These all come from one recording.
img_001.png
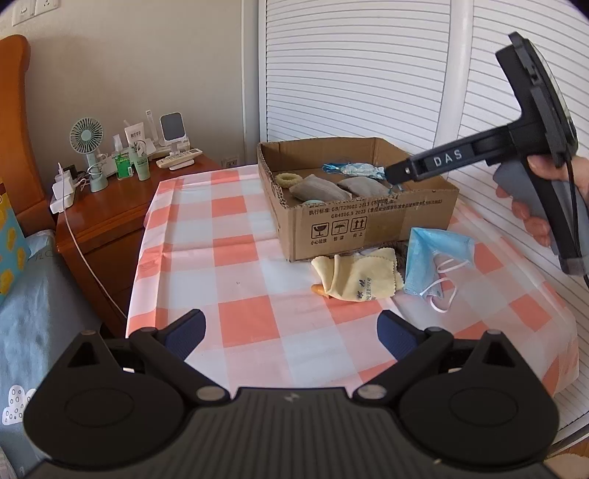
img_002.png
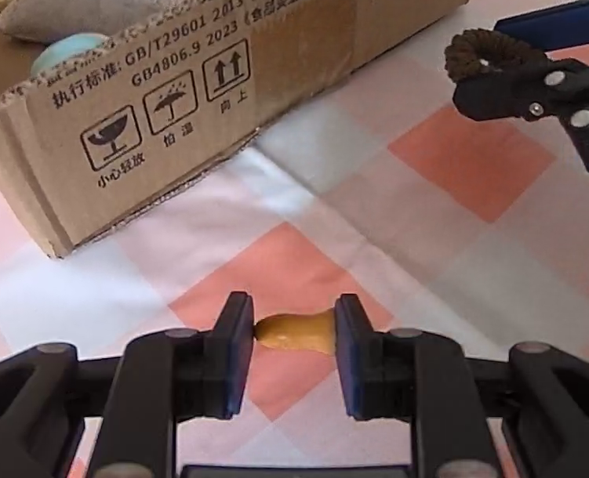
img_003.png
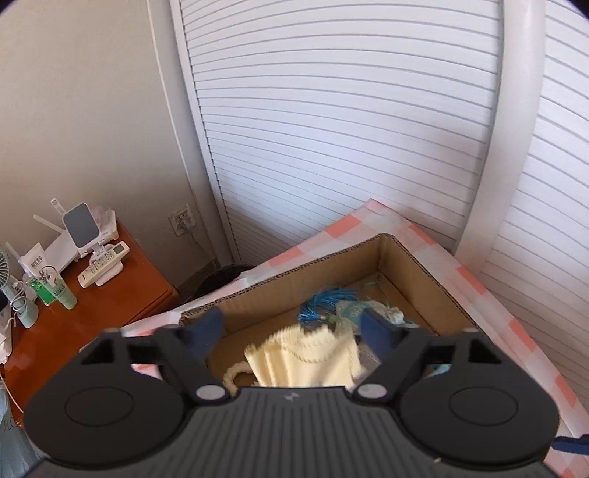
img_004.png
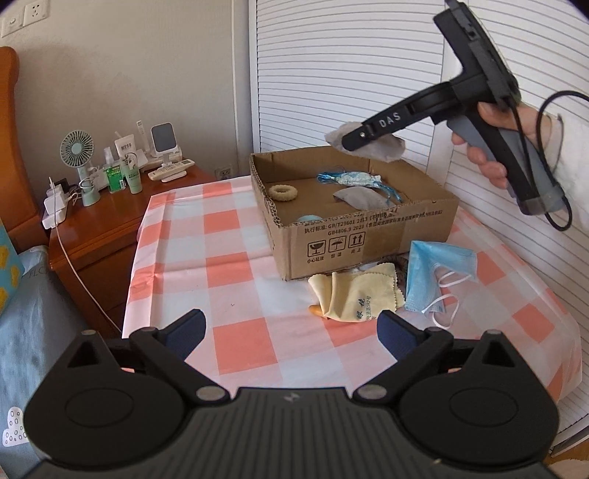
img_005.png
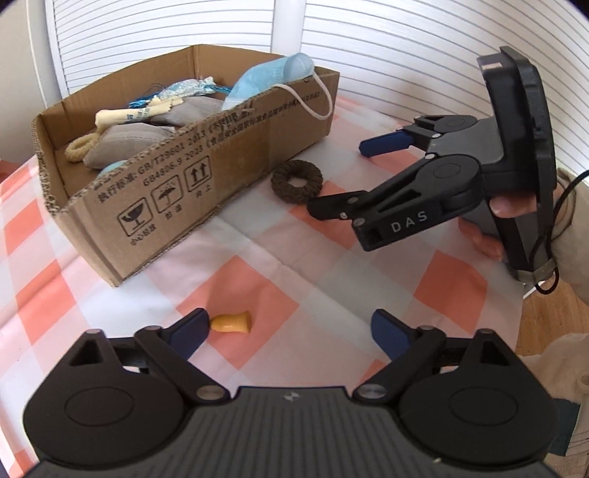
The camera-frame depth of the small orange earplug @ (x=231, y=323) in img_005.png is 15.1 cm.
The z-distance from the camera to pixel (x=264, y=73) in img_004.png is 86.8 cm.
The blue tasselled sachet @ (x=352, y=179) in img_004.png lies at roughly 46.3 cm from the camera.
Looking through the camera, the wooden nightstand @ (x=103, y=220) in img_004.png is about 53.9 cm away.
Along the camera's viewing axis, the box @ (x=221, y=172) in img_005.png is 18.2 cm out.
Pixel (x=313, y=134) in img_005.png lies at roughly 24.9 cm from the camera.
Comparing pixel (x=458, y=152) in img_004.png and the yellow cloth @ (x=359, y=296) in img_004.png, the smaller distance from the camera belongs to the yellow cloth @ (x=359, y=296) in img_004.png.
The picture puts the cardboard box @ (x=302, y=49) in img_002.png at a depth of 22.4 cm.
